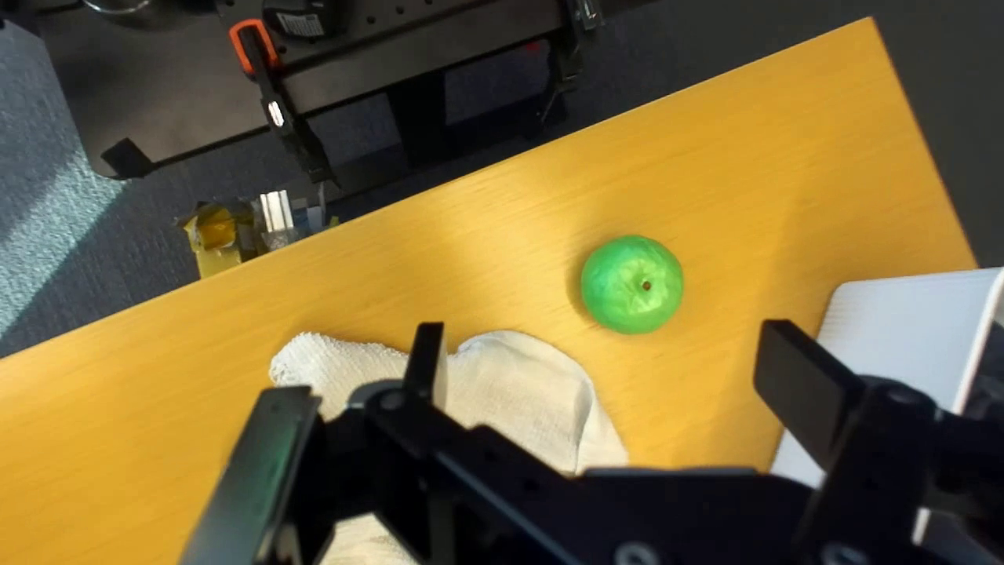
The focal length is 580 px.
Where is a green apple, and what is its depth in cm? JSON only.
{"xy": [633, 284], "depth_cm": 43.1}
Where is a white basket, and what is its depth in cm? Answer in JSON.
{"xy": [903, 314], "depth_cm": 42.5}
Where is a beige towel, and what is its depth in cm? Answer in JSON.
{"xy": [518, 393], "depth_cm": 47.0}
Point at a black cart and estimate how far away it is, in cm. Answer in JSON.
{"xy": [173, 103], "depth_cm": 47.1}
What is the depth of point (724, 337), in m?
0.497
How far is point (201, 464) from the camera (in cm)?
45.6
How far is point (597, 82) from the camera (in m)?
1.288
